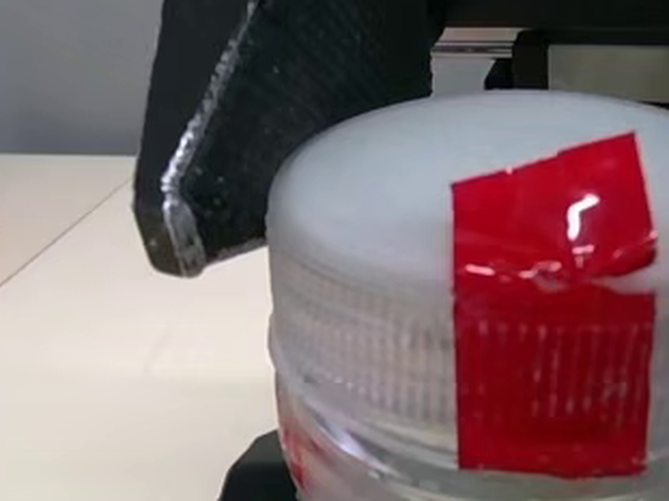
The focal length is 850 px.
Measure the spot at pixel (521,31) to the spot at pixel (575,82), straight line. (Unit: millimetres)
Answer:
10 mm.
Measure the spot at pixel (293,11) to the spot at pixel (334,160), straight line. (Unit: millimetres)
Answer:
15 mm.
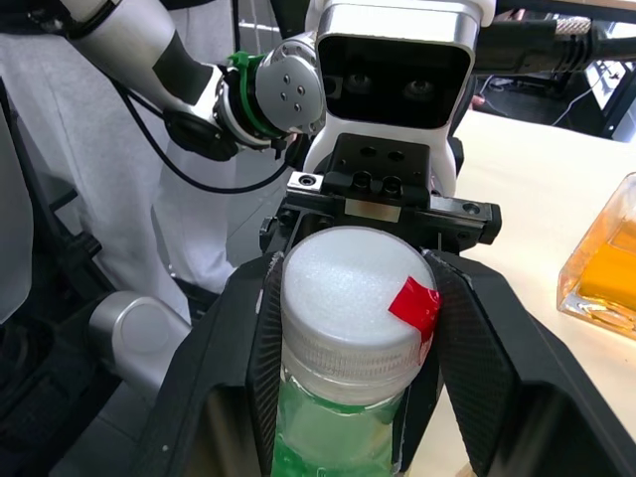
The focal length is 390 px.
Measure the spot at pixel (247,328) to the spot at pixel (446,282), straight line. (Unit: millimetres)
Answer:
44 mm.
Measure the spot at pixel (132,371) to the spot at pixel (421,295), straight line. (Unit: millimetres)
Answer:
419 mm.
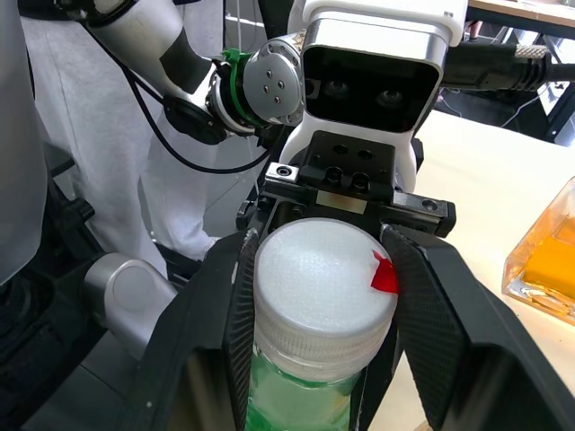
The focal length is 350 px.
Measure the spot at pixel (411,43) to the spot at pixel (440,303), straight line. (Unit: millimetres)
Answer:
69 mm.
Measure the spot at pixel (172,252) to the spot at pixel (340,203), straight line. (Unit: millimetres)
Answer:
1018 mm.
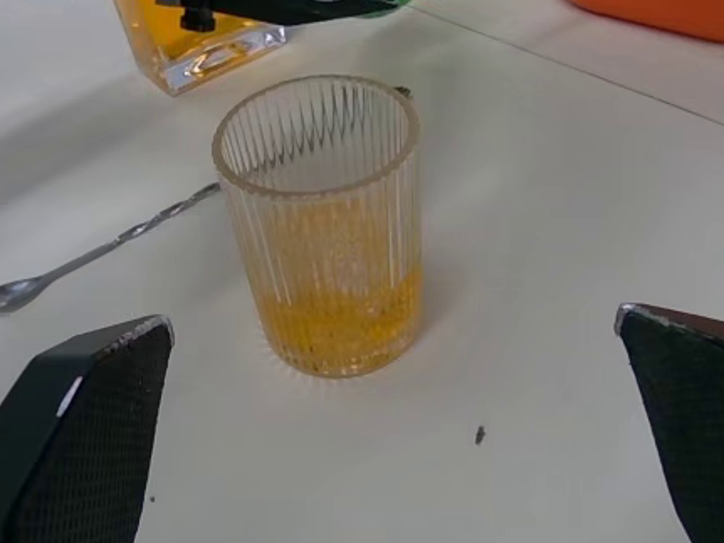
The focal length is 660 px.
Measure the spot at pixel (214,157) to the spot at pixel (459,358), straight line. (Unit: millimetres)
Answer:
122 mm.
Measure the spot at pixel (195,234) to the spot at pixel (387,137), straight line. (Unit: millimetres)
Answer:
127 mm.
